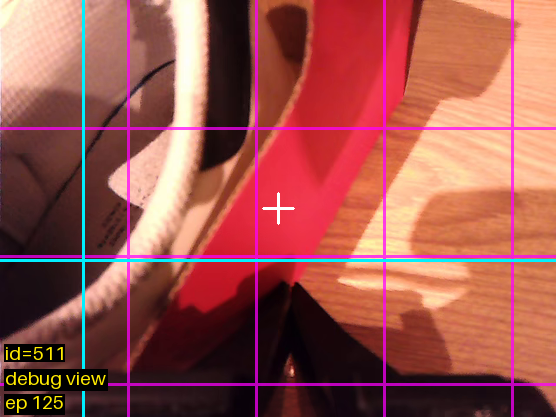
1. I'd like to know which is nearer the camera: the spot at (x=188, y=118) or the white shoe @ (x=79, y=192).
spot at (x=188, y=118)
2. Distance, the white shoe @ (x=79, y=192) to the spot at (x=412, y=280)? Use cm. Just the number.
14.3
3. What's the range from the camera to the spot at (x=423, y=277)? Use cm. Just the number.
14.6
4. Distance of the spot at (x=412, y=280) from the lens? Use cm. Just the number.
14.6
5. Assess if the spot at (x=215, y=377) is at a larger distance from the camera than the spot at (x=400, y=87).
no
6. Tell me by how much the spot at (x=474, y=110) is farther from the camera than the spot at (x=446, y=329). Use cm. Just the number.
2.1
